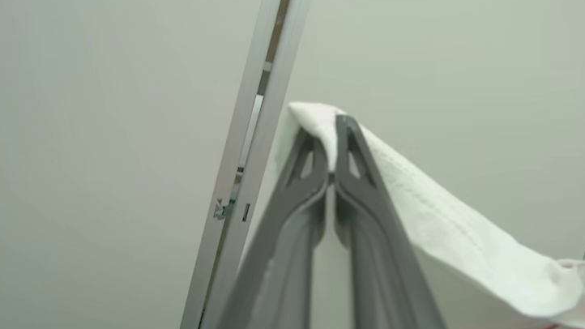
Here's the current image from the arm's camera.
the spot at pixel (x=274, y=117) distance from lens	0.721 metres
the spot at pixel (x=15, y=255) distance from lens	0.646 metres
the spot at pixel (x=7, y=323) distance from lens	0.671 metres
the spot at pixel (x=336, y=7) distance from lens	0.699 metres
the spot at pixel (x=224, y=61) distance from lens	0.661 metres
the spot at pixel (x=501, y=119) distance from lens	0.885 metres
